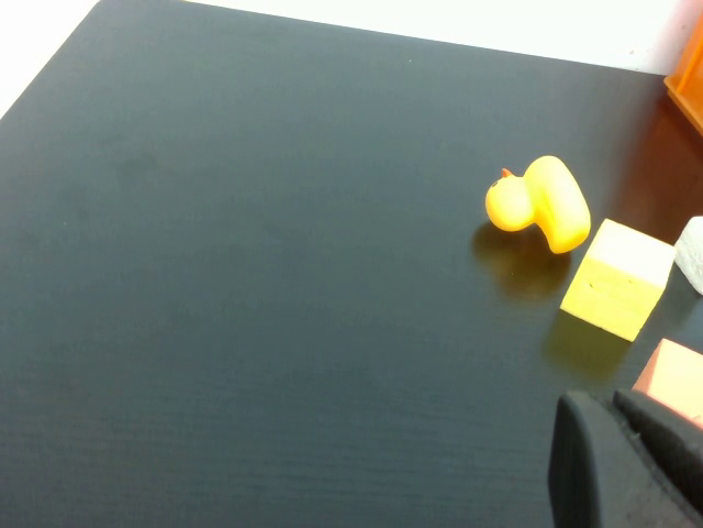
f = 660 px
Depth-wise, of the pink cube near <672, 380> and the table near <275, 274>, the nearer is the pink cube.
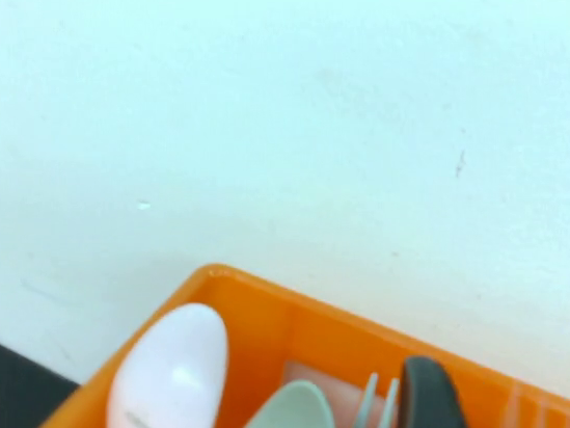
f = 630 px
Depth-wise, of the spot at pixel <72, 378> and the spot at pixel <458, 322>, the nearer is the spot at pixel <458, 322>.
